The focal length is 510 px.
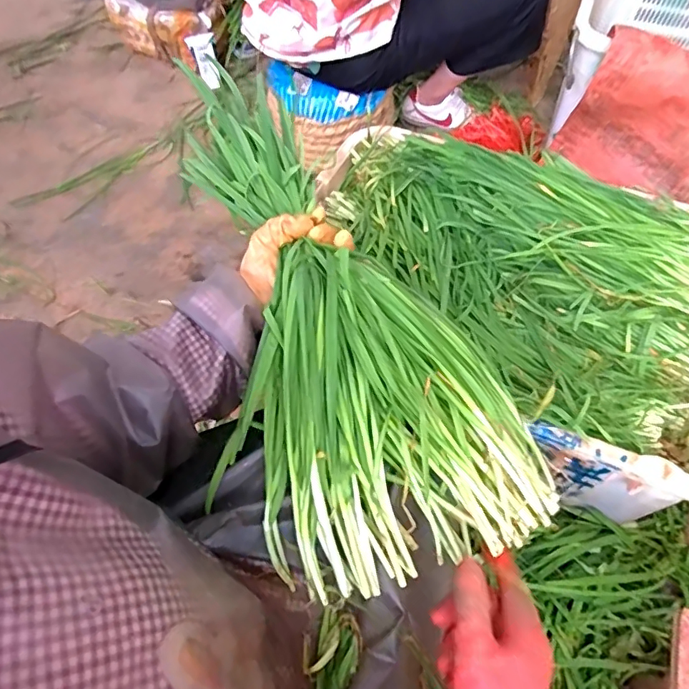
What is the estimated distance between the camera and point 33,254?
123.4cm

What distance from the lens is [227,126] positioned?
1.680 feet

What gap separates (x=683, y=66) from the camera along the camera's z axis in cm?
98.1

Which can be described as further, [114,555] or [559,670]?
[559,670]

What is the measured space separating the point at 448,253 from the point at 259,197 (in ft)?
1.085

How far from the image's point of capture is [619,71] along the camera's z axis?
3.300 ft

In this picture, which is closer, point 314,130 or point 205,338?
point 205,338

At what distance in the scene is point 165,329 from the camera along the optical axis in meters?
0.435

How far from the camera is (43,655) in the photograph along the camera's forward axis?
0.202 m

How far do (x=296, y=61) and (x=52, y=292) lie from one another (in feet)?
2.420

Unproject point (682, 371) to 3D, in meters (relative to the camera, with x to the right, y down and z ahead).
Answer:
(0.468, 0.038, 0.720)

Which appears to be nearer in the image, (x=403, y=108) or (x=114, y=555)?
(x=114, y=555)

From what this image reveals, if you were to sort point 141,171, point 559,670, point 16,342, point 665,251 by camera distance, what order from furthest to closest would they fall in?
point 141,171
point 665,251
point 559,670
point 16,342

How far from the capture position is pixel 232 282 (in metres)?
0.464

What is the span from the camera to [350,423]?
0.407 metres

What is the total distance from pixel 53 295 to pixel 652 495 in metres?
1.209

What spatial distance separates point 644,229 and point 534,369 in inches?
9.75

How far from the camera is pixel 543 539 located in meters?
0.719

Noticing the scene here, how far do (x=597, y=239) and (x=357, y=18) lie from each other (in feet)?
2.044

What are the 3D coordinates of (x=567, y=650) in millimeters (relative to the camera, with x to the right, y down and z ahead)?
(263, 363, 604)

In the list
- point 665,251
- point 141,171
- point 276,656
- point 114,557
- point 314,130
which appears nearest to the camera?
point 114,557

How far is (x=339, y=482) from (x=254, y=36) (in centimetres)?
100.4

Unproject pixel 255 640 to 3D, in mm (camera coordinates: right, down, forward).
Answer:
(-63, 209, 354)
